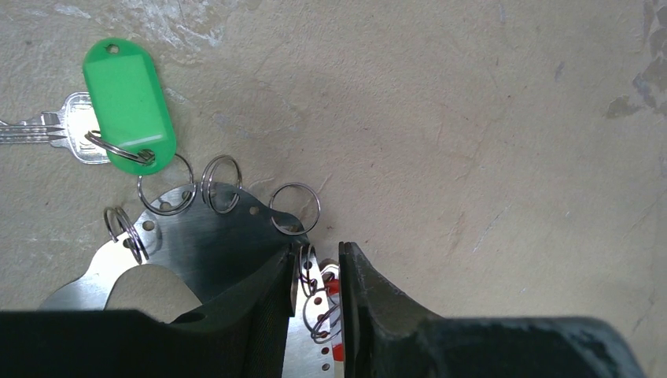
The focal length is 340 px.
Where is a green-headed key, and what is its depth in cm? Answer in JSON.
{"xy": [138, 135], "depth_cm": 11.4}
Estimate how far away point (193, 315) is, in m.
0.072
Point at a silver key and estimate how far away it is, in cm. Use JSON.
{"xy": [59, 127], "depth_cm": 11.6}
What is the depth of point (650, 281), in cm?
27.6
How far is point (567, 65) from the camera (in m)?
0.195
